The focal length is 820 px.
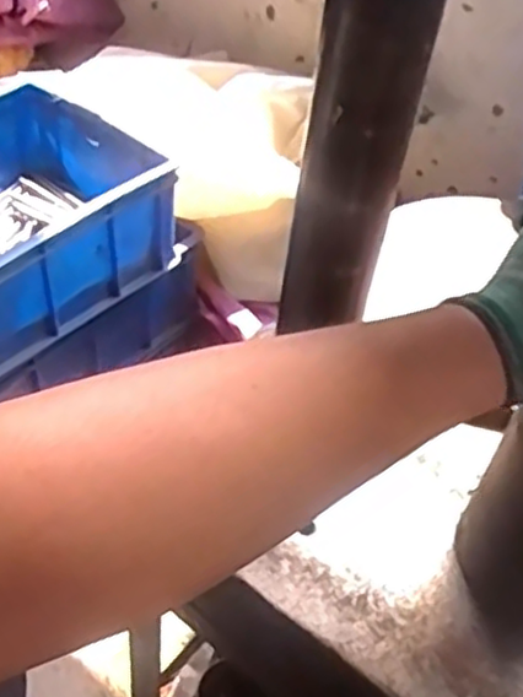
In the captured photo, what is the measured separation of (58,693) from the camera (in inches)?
35.14

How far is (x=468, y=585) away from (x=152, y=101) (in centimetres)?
76.9

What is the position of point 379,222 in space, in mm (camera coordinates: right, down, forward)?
(76, -83, 567)

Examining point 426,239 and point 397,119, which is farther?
point 426,239

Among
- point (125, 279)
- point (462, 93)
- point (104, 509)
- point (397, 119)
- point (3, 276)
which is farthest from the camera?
point (462, 93)

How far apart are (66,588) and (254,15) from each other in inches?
42.95

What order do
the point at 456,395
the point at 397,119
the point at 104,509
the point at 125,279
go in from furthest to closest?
the point at 125,279 > the point at 397,119 > the point at 456,395 > the point at 104,509

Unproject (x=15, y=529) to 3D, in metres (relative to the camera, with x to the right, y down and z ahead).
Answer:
(-0.081, 0.059, 0.259)

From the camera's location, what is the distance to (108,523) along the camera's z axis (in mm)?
275

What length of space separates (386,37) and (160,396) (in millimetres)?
273

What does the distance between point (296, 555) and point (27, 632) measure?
0.311 meters

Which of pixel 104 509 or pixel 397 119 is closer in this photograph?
pixel 104 509

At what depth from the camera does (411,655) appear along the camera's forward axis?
52.8 cm

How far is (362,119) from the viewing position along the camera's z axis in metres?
0.506

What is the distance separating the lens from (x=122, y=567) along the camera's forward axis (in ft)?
0.935

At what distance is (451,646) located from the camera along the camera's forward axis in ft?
1.761

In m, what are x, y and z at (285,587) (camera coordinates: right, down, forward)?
(0.015, 0.160, 0.551)

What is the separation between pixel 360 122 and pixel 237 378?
24.3 cm

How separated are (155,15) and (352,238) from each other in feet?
3.033

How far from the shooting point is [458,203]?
82.5 cm

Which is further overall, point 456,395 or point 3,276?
point 3,276

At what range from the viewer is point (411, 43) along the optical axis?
47.7 cm

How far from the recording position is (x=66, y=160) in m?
1.014
